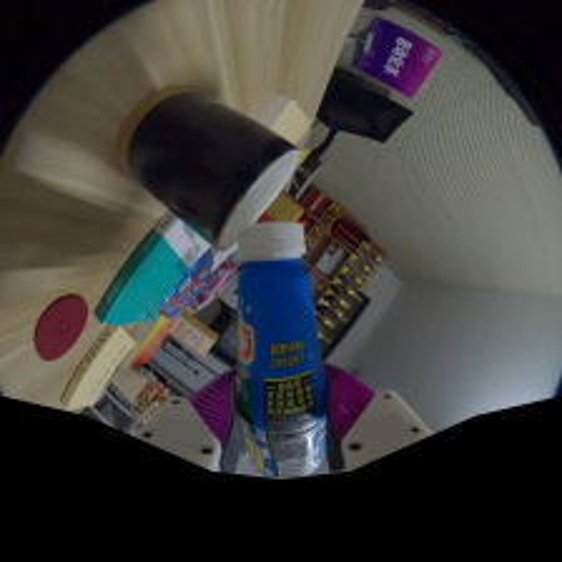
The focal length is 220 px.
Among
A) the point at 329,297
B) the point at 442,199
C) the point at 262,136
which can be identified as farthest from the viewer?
the point at 329,297

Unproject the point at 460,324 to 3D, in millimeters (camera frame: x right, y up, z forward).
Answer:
(2105, -534, 1888)

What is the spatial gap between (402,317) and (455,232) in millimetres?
1746

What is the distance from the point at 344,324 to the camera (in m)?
3.56

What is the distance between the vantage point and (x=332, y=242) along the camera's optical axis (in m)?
3.28

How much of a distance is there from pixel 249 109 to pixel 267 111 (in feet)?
0.13

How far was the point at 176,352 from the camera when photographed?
3373 mm

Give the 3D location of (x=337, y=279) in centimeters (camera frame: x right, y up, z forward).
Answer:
(83.4, 0.1, 325.8)

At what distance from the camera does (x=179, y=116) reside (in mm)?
86

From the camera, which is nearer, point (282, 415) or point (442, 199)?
point (282, 415)

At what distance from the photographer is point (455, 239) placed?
1762mm

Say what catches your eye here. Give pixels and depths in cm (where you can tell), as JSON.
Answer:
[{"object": "dark red disc", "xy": [63, 322]}, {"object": "pale table", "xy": [76, 189]}, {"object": "plastic bottle", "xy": [277, 352], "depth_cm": 11.0}, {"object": "purple-labelled box", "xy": [390, 71]}]

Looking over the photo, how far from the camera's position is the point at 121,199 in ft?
0.44

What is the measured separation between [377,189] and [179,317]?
2.40 m

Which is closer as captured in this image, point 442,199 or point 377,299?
point 442,199

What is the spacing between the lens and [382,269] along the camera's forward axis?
139.65 inches

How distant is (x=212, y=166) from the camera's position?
96 millimetres

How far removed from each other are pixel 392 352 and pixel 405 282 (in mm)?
1441
